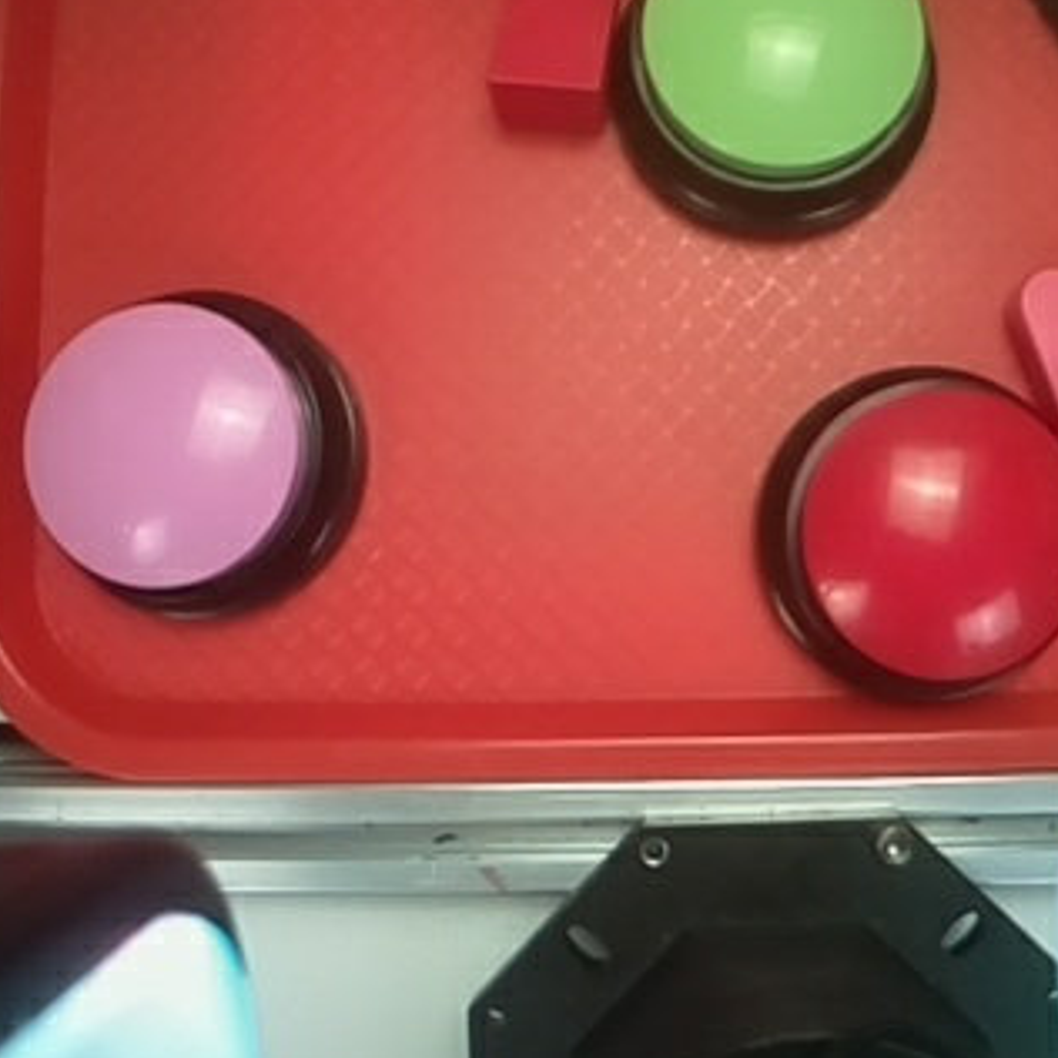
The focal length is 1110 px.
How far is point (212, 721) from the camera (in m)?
0.286
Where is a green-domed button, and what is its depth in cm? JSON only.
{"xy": [781, 45], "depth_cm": 27.5}
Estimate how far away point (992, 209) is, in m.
0.304
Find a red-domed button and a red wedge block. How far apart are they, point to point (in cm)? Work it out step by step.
Red-domed button: pixel (935, 523), depth ≈ 26.3 cm
Red wedge block: pixel (557, 18), depth ≈ 29.1 cm
Gap across the image ≈ 16.3 cm
Depth gap = 29.1 − 26.3 = 2.8 cm
Straight-line distance = √(gap across the image² + depth gap²) = √(16.3² + 2.8²) = 16.5 cm
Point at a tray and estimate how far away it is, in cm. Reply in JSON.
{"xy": [359, 657], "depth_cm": 29.0}
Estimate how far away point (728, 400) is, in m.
0.298
